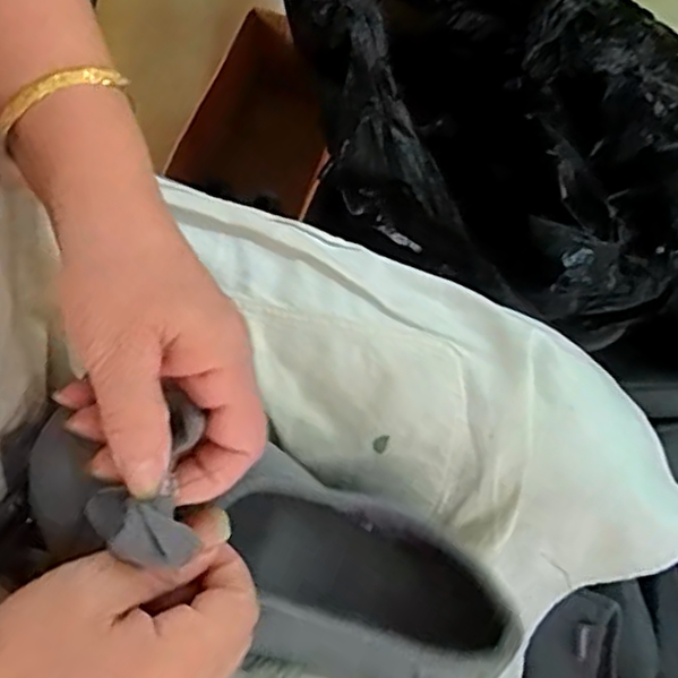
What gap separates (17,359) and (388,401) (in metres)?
0.177

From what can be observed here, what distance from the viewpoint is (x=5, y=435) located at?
1.122 feet

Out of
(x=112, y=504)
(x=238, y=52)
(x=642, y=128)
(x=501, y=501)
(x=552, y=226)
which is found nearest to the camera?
(x=112, y=504)

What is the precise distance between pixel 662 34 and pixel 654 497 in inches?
22.90

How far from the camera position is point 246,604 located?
30.6cm

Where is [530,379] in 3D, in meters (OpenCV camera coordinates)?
(0.093, 0.020, 0.380)

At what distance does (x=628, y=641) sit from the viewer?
630mm

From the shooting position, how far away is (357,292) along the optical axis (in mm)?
399

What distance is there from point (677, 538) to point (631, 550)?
0.076 feet

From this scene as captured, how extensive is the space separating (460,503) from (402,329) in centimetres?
9.2

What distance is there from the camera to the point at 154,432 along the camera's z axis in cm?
28.4

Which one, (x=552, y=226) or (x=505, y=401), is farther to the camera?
(x=552, y=226)

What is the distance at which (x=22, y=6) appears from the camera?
0.975 feet

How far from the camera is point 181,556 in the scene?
28.8cm

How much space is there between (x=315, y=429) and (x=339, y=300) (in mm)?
67

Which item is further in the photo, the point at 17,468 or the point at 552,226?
the point at 552,226

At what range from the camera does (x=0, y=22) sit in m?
0.300

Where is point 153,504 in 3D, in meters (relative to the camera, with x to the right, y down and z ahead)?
(-0.070, 0.063, 0.292)

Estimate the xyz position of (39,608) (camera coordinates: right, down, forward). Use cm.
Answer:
(-10.8, 9.7, 27.7)

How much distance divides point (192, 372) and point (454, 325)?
0.513 feet

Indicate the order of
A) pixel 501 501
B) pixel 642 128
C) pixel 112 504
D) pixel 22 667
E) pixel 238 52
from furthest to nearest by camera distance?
pixel 238 52, pixel 642 128, pixel 501 501, pixel 112 504, pixel 22 667

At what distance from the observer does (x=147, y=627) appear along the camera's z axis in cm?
28.4
